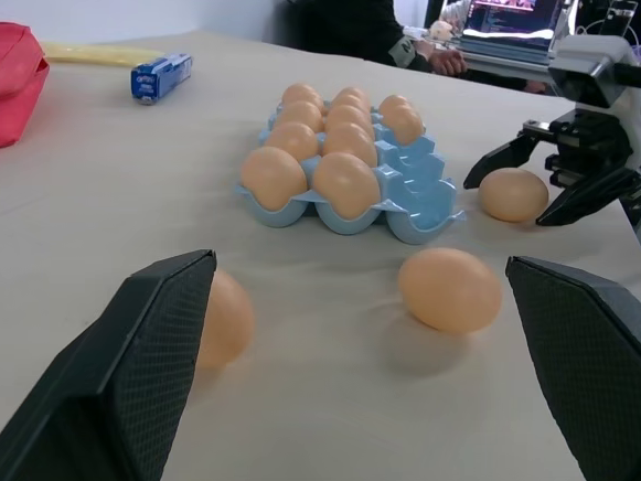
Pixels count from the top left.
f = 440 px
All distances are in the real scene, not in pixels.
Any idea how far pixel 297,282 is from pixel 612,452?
About 7 inches.

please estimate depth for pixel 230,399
About 7 inches.

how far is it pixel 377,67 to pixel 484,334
About 27 inches.

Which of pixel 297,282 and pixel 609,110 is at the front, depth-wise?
Pixel 297,282.

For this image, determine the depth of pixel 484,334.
About 8 inches.

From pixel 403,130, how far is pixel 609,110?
About 6 inches.

